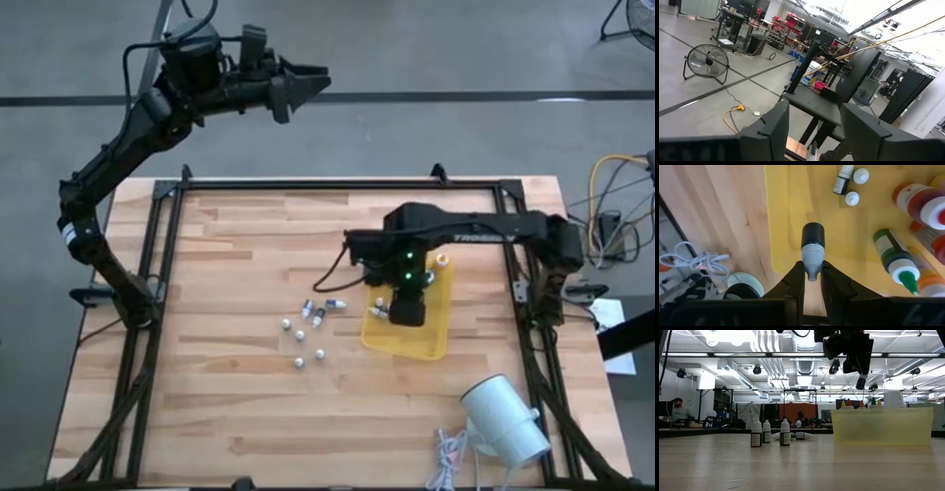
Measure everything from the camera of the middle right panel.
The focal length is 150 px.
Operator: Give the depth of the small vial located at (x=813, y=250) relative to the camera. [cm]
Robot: 10.4 centimeters
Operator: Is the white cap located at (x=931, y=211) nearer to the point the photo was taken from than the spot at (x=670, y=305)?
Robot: yes
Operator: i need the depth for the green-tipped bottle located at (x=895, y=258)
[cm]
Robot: 17.1 centimeters
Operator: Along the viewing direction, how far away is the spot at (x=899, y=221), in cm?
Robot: 22.6 centimeters
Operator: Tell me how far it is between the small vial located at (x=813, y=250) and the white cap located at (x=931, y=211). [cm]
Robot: 11.6 centimeters
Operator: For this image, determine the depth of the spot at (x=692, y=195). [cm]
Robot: 28.8 centimeters
